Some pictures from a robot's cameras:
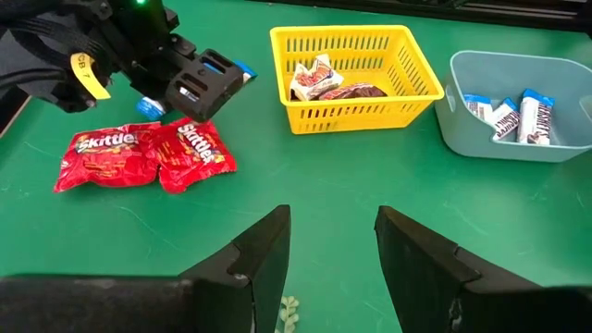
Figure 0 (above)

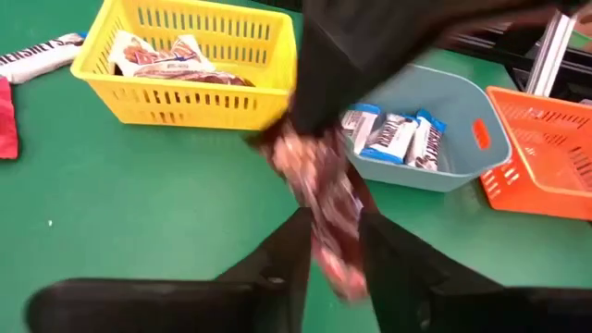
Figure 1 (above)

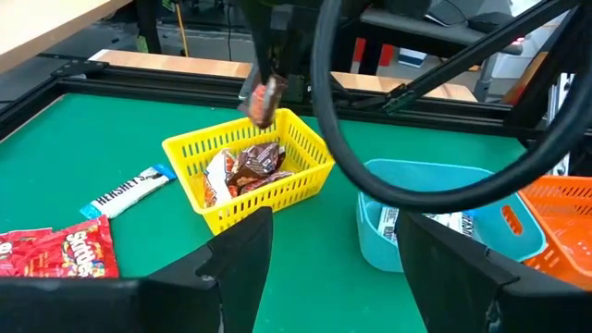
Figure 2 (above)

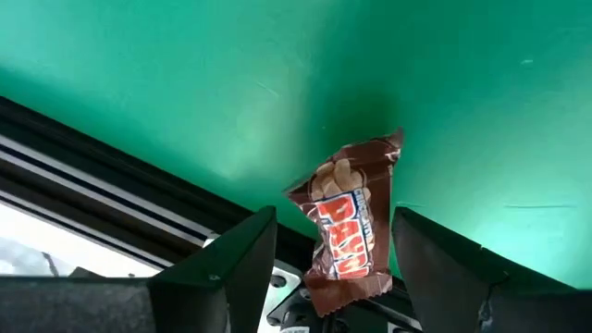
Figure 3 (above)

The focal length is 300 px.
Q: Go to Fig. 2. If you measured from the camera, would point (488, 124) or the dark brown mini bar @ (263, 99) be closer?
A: the dark brown mini bar @ (263, 99)
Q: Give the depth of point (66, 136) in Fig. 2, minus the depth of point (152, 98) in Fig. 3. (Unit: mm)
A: 253 mm
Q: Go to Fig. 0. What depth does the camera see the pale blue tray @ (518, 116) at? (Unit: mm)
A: 328 mm
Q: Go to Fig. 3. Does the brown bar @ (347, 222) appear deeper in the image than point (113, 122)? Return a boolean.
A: false
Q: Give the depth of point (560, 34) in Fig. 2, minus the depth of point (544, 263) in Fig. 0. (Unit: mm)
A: 144 mm
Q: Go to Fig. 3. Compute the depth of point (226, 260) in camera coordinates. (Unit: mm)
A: 66 mm
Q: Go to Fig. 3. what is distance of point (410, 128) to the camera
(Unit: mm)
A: 106 mm
